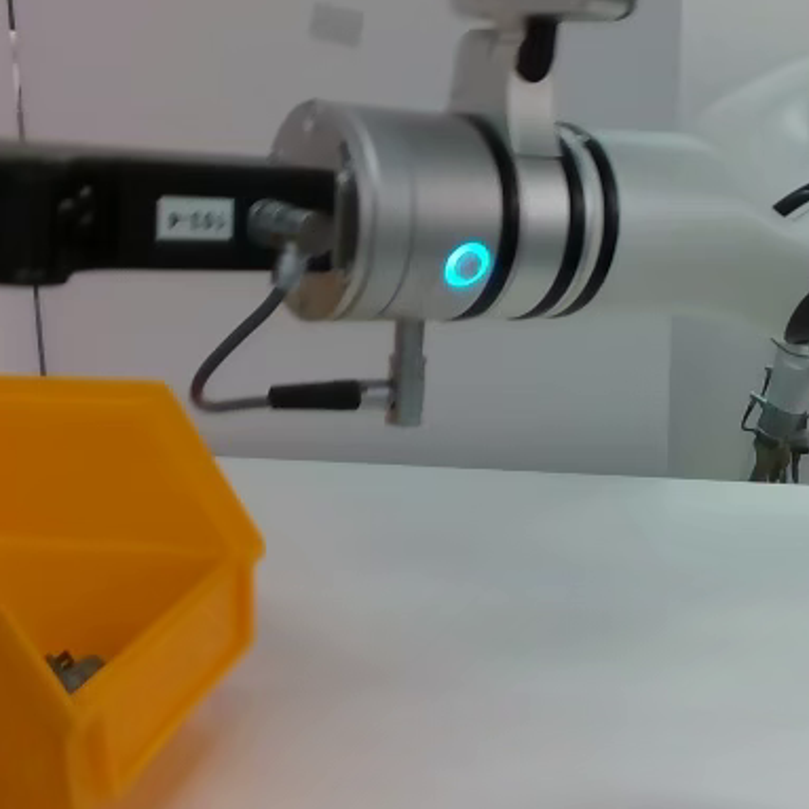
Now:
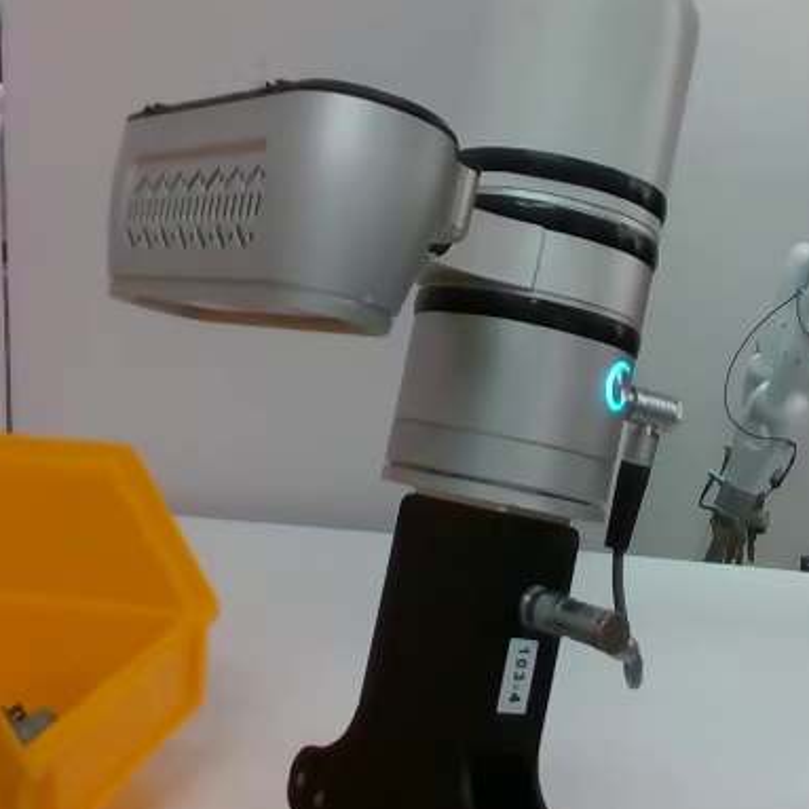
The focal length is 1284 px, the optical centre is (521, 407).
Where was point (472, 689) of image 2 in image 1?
moved
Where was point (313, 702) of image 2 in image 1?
[365, 638]
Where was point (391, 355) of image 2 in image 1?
hidden
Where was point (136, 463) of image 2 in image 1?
[170, 401]
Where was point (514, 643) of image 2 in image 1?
moved
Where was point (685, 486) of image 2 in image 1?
[726, 410]
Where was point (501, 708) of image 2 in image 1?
moved
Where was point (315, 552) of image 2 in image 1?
[359, 488]
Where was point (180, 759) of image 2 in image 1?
[233, 701]
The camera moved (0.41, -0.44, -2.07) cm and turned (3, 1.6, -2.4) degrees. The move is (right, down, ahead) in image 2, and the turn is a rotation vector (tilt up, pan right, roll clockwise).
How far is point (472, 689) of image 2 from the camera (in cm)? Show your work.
Same point in image 1: it moved, so can't triangulate
Depth ≈ 29.7 cm
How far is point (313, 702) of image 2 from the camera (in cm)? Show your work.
Same point in image 1: (365, 638)
Lens distortion: small
Corrected for the turn = (365, 638) rotated by (-3, -1.6, 2.4) degrees = (315, 702)
Shift in x = 315 - 313 = 2 px, too small to triangulate
Depth ≈ 54.7 cm
